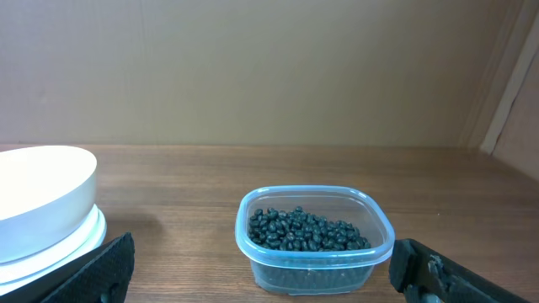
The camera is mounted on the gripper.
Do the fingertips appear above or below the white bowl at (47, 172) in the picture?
Below.
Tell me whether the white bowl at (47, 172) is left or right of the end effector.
Left.
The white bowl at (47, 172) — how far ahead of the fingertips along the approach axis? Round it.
0.24 metres.
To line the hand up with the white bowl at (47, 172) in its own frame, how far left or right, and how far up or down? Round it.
Left by 0.30 metres, down by 0.11 metres.
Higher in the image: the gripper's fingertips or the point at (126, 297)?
The gripper's fingertips.
